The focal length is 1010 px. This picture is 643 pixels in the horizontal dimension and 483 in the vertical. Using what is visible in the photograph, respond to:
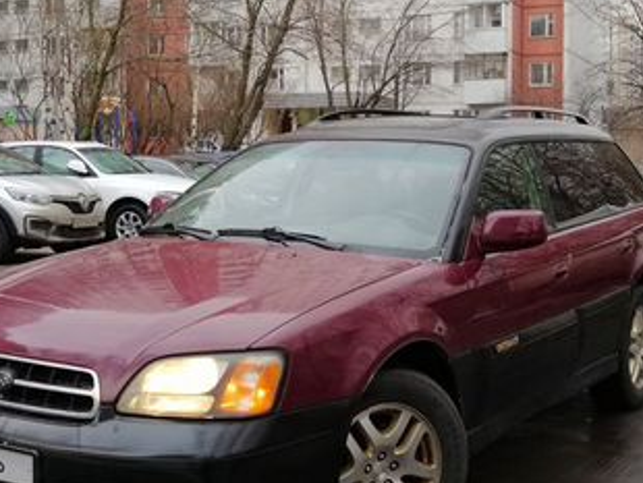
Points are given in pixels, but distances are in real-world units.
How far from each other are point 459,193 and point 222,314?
51.8 inches

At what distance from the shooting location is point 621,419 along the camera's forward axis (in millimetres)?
5526

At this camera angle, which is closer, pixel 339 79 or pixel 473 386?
pixel 473 386

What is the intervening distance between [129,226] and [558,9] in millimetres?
47587

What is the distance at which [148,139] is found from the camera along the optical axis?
3564 centimetres

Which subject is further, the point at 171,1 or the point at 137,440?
the point at 171,1

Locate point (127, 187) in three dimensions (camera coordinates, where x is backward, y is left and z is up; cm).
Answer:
(-1455, 280, 79)

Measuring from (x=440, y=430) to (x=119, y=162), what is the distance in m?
12.8

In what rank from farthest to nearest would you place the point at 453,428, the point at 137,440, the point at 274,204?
the point at 274,204 > the point at 453,428 > the point at 137,440

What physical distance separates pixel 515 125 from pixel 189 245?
1740mm

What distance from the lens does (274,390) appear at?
301 cm

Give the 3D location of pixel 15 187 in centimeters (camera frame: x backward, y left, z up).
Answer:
(-1278, 388, 69)

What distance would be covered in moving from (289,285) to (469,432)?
0.95 metres

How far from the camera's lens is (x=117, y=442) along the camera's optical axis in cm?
294

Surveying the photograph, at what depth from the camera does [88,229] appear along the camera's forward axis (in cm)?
1332

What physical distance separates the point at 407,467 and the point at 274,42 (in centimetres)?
2564

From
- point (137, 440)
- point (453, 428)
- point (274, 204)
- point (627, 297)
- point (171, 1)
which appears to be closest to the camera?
point (137, 440)

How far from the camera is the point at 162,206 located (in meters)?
5.10

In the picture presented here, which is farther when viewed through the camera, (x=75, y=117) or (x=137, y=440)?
(x=75, y=117)

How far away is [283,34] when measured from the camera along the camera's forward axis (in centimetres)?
2823

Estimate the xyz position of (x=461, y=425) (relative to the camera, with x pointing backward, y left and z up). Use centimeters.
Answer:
(-362, -50, -65)

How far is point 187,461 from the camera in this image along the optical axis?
114 inches

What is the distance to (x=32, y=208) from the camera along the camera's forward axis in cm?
1264
